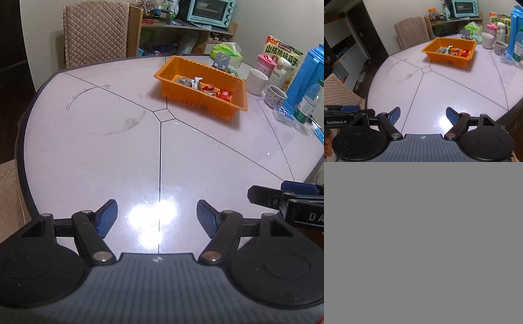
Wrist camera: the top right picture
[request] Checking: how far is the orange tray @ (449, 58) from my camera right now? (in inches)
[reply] 17.1 inches
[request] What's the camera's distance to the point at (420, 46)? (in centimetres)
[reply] 71.2 centimetres
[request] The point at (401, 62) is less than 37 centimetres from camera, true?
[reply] no
